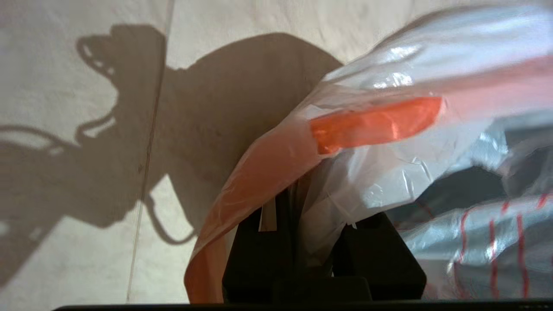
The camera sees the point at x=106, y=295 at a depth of 0.343 meters.
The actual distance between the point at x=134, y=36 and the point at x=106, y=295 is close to 0.309 meters.
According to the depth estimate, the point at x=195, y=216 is 0.361 meters from the camera.
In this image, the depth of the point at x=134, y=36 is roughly 0.306 meters.
